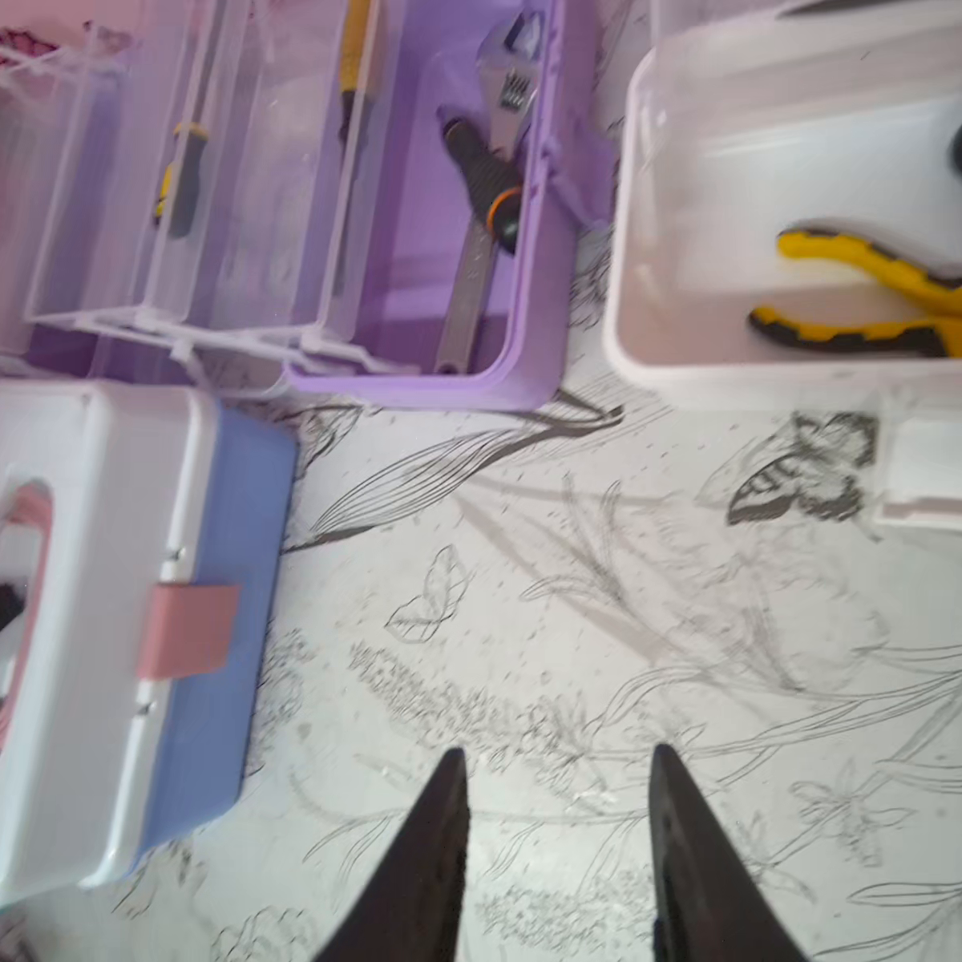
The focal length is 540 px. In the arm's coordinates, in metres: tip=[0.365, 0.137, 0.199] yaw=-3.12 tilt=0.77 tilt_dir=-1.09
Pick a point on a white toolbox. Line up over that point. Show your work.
White toolbox: pixel (796, 118)
Going straight down, the gripper lands at: (712, 663)
Offset right in the picture ≈ 0.059 m
Offset up in the picture ≈ 0.262 m
Picture right, in the arm's axes = (cos(yaw), sin(yaw)) = (cos(-3.12), sin(-3.12)) = (-1.000, -0.022)
Picture up, in the arm's axes = (-sin(yaw), cos(yaw)) = (0.022, -1.000)
Move = offset right · picture right + offset up · picture up = 0.059 · (-1.000, -0.022) + 0.262 · (0.022, -1.000) = (-0.053, -0.263) m
Target = tip + move = (0.365, 0.137) + (-0.053, -0.263) = (0.312, -0.126) m
Length of the move = √((-0.053)² + (-0.263)²) = 0.268 m
Already lined up (within 0.02 m)? 0.268 ≥ 0.02, so no
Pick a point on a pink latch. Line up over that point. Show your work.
Pink latch: pixel (187, 639)
Going straight down, the gripper lands at: (712, 663)
Offset right in the picture ≈ -0.302 m
Offset up in the picture ≈ 0.005 m
Picture right, in the arm's axes = (cos(yaw), sin(yaw)) = (cos(-3.12), sin(-3.12)) = (-1.000, -0.022)
Picture up, in the arm's axes = (-sin(yaw), cos(yaw)) = (0.022, -1.000)
Move = offset right · picture right + offset up · picture up = -0.302 · (-1.000, -0.022) + 0.005 · (0.022, -1.000) = (0.302, 0.002) m
Target = tip + move = (0.365, 0.137) + (0.302, 0.002) = (0.667, 0.139) m
Length of the move = √(0.302² + 0.002²) = 0.302 m
Already lined up (within 0.02 m)? 0.302 ≥ 0.02, so no
